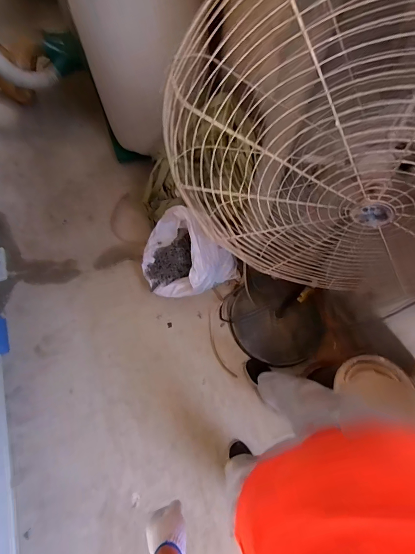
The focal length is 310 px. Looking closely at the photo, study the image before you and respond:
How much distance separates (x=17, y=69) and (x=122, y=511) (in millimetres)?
2548

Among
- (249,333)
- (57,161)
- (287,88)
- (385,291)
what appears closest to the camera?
(287,88)

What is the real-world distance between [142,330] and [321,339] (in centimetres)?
92.4

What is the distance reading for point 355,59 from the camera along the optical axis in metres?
0.43

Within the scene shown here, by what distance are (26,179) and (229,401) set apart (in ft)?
6.11

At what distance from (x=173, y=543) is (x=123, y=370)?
39.22 inches

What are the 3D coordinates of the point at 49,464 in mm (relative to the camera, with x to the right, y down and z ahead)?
(-652, 771, 1286)

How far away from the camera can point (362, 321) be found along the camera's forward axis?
4.468 ft

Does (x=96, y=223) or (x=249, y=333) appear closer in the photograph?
(x=249, y=333)

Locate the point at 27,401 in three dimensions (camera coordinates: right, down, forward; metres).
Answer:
(-0.765, 0.530, 1.323)

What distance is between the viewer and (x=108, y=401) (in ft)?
4.68

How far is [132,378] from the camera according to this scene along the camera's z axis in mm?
1480

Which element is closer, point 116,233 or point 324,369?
point 324,369

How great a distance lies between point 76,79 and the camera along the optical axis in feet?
6.92

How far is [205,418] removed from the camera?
1.40 metres

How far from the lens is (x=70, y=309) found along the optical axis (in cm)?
153.8

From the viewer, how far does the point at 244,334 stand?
1541mm

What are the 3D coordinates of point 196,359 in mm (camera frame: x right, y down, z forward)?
(-55, 402, 1514)

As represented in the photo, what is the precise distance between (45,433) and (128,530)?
50.3 cm

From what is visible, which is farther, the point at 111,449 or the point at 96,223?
the point at 96,223

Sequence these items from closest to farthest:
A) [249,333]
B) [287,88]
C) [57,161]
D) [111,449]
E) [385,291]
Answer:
[287,88] → [385,291] → [111,449] → [249,333] → [57,161]

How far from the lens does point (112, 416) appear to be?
1.40 meters

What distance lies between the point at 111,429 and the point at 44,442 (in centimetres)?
27.1
